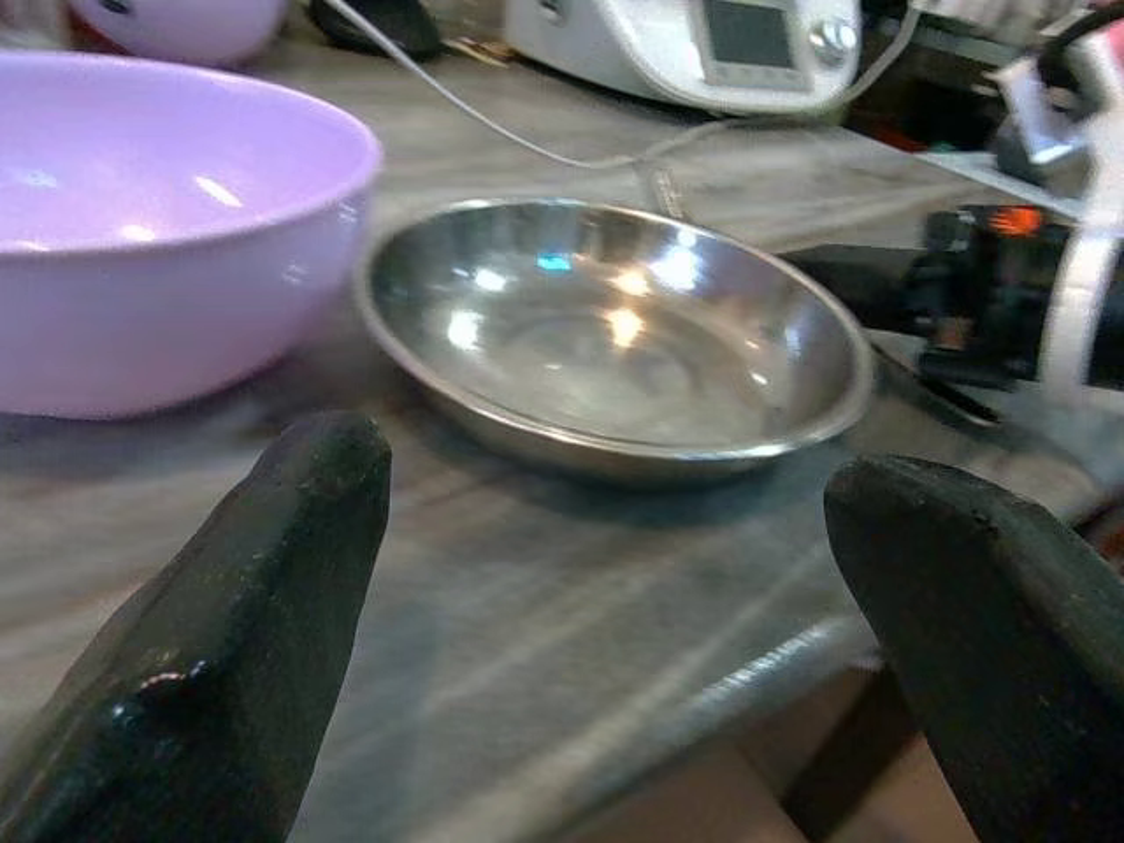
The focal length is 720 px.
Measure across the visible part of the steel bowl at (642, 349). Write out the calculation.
Physical size ~ 14.2 cm
Edge pixels: (360, 281), (866, 404)
Size in the image = sqrt((866 - 360)**2 + (404 - 281)**2) = 521 px
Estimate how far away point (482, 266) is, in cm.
24.6
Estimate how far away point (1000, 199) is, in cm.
53.3
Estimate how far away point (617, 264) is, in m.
0.270
